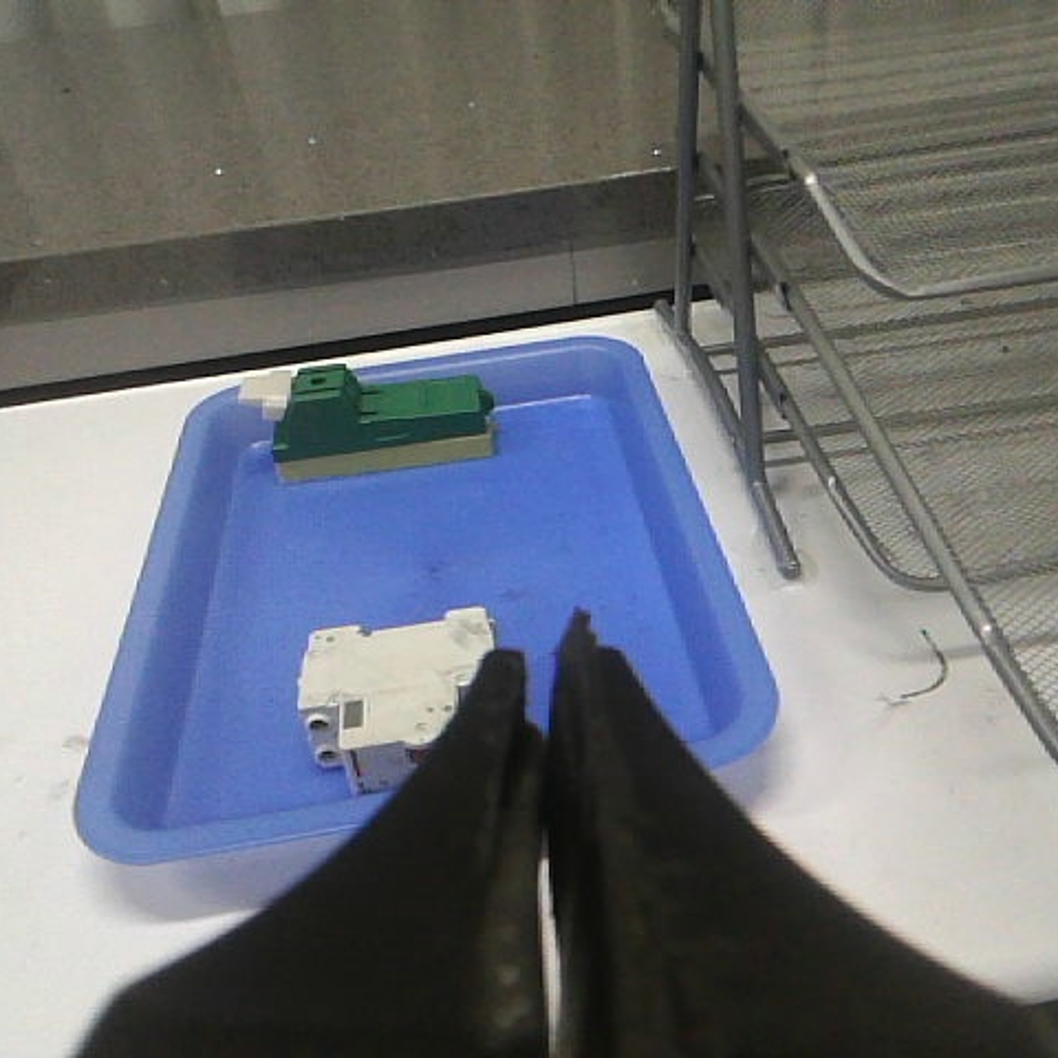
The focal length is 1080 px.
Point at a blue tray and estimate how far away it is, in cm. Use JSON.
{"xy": [583, 516], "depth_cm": 54.4}
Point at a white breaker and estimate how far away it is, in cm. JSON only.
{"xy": [382, 688], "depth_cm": 41.1}
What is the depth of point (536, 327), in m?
0.730
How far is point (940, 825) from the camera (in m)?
0.384
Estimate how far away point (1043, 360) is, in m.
0.614
